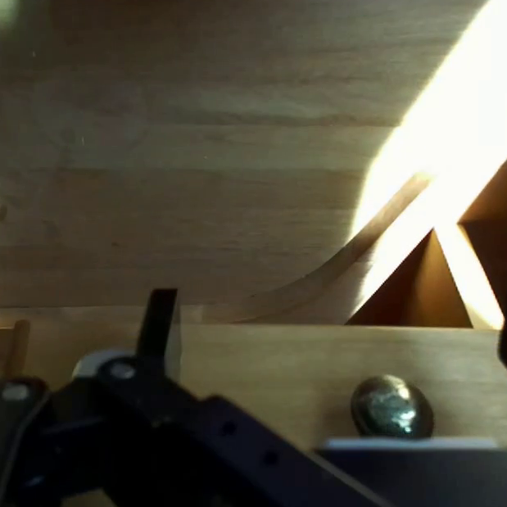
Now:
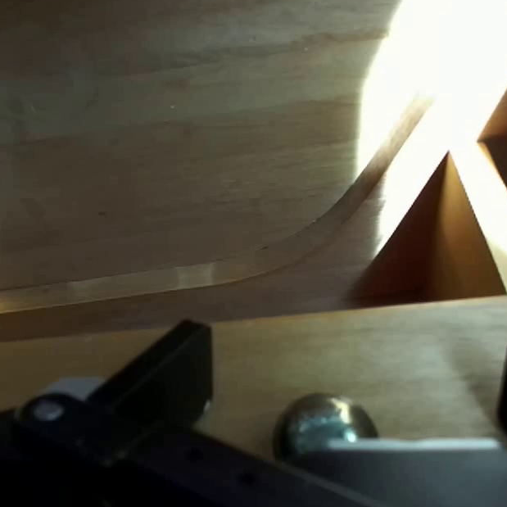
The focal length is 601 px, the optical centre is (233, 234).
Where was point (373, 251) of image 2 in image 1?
[353, 309]
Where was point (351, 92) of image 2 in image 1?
[360, 167]
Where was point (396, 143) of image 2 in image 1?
[390, 216]
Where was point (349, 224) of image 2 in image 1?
[336, 283]
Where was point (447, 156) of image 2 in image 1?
[431, 232]
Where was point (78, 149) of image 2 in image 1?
[111, 182]
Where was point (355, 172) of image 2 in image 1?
[348, 237]
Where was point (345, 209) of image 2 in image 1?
[334, 268]
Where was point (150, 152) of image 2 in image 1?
[175, 194]
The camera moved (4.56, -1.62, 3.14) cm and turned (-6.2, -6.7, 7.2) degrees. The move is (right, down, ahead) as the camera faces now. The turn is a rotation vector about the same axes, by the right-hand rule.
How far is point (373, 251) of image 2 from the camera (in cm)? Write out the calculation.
Match in image 1: (353, 309)
Lens distortion: small
Without the rotation = (353, 309) rotated by (6.2, 6.7, -7.2) degrees = (432, 225)
Disparity in x = 432 - 373 = 59 px
Pixels from centre = 432 - 233 = 199 px
Depth = (focal length · move right - pixels from centre · move ahead) / disparity = (601 · 4.56 - 199 · 3.14) / 59 = (2740.56 - 624.86) / 59 = 2115.7 / 59 = 35.9 cm
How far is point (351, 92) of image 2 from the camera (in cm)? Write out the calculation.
Match in image 1: (360, 167)
Lens distortion: small
Without the rotation = (360, 167) rotated by (6.2, 6.7, -7.2) degrees = (425, 76)
Disparity in x = 425 - 351 = 74 px
Pixels from centre = 425 - 233 = 192 px
Depth = (focal length · move right - pixels from centre · move ahead) / disparity = (601 · 4.56 - 192 · 3.14) / 74 = (2740.56 - 602.88) / 74 = 2137.68 / 74 = 28.9 cm
